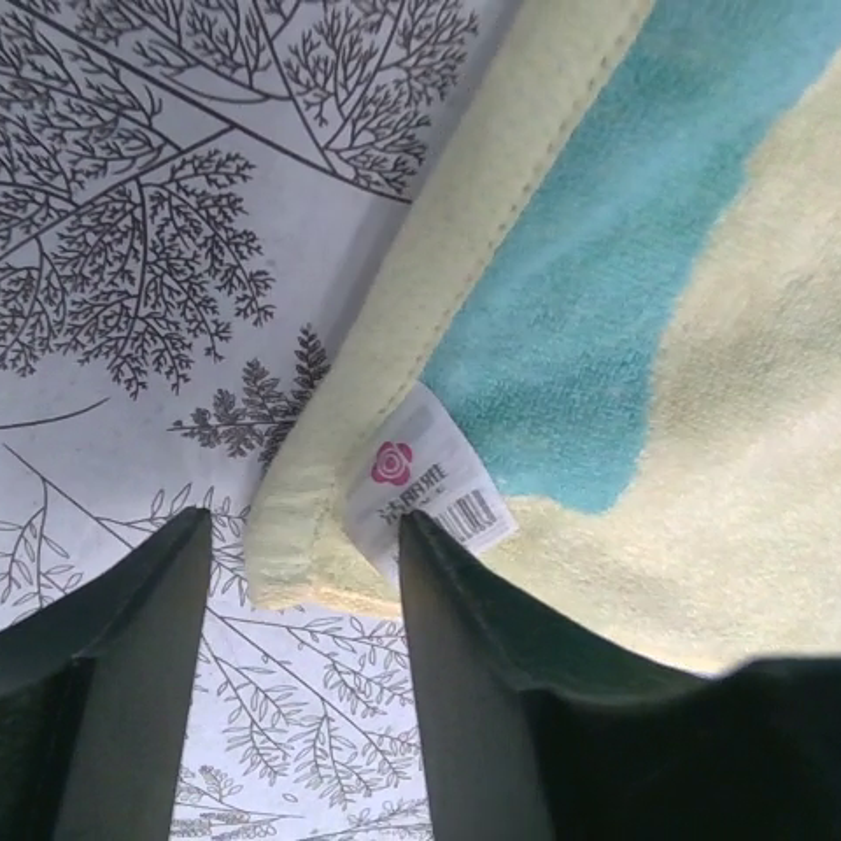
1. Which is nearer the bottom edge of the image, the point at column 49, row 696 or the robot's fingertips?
the point at column 49, row 696
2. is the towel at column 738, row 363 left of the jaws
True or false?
false
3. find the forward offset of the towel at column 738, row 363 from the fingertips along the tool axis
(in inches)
1.2 inches
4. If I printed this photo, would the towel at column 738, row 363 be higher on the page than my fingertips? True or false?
true
